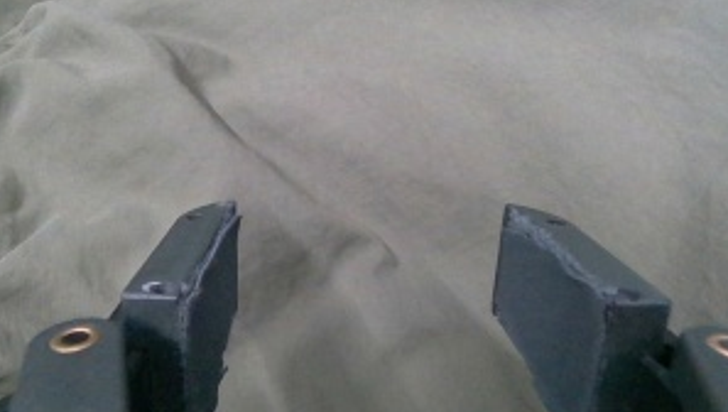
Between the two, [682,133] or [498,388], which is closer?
[498,388]

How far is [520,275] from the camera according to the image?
93 millimetres

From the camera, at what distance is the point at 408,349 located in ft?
0.327

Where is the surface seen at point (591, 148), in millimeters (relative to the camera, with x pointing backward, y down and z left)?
(-136, -14, -55)

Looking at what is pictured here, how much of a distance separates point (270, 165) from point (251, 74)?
43 millimetres

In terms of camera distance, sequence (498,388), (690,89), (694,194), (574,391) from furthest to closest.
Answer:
(690,89)
(694,194)
(498,388)
(574,391)

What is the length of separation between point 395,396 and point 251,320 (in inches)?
1.22

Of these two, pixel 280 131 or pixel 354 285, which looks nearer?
pixel 354 285

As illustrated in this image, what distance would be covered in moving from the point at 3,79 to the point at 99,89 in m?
0.026

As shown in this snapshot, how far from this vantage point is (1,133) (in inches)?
5.26

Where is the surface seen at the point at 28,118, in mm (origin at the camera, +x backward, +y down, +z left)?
(-135, -24, 91)

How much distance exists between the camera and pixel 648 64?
160 millimetres

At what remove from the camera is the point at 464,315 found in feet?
0.355

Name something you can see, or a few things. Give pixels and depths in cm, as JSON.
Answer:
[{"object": "smooth cloth", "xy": [373, 153], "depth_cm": 13.7}]

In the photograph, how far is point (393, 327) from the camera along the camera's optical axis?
0.102 metres

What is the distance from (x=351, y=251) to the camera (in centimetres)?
11.8

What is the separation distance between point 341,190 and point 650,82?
9.2cm

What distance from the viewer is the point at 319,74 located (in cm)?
16.1
